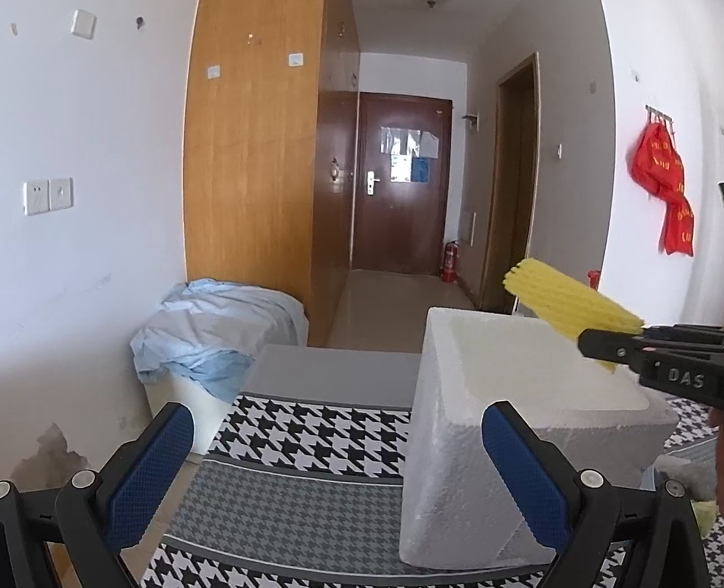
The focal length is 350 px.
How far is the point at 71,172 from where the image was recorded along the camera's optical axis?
0.683 m

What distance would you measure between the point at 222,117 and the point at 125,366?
1069 mm

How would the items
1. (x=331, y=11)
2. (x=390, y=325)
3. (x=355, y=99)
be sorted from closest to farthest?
(x=331, y=11), (x=390, y=325), (x=355, y=99)

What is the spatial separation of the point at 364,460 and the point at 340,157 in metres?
2.170

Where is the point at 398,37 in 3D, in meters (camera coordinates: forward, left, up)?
(2.792, -0.413, 2.575)

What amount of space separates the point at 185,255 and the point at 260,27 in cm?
108.6

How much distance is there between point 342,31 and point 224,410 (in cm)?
212.3

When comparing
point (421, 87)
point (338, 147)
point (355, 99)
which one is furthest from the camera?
point (421, 87)

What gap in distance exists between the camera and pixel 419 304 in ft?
10.196

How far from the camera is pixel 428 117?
11.495ft

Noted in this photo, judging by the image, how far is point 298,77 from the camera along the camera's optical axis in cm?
119.7

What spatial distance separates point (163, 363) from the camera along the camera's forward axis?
3.297 feet

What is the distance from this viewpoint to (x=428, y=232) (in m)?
3.908

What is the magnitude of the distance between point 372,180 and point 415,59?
157.8 centimetres

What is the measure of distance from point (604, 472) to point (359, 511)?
21.3 cm

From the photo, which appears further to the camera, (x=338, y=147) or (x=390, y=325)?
(x=390, y=325)

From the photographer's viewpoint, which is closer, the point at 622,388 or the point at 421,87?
the point at 622,388

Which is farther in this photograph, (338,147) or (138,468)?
(338,147)

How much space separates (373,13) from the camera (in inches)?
90.49

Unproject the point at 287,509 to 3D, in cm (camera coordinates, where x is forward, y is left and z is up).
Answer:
(27.0, 6.5, -19.7)

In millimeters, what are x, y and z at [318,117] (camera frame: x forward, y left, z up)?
(1298, 166, 728)

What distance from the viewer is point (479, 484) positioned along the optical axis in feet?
0.573

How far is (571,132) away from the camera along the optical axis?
4.800ft
